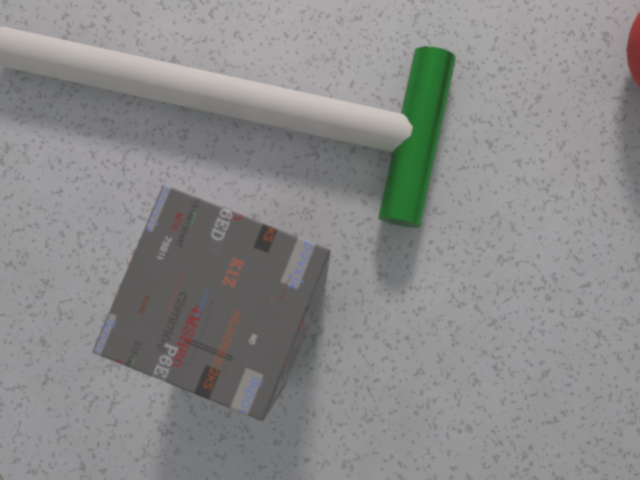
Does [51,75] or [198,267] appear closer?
[198,267]

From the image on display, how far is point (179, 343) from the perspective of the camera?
0.310 metres

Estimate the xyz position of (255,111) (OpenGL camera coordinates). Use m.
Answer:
(-0.040, 0.079, -0.500)

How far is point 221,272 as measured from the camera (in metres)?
0.313

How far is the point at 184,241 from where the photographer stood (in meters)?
0.314

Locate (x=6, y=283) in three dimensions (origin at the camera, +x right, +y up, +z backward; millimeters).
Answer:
(-198, -27, -511)

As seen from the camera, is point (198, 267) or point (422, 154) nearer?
point (198, 267)

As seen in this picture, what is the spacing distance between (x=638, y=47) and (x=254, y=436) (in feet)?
1.081

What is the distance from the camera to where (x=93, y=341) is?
0.507m

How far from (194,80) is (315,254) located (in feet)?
0.741

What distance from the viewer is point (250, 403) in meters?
0.307

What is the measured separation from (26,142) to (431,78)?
0.856ft

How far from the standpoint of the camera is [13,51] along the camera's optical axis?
19.78 inches

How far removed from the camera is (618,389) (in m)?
0.503

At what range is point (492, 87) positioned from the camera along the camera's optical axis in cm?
52.5

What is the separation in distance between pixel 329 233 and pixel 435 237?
0.221ft

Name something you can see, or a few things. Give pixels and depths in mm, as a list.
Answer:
- hammer [270,105]: 498 mm
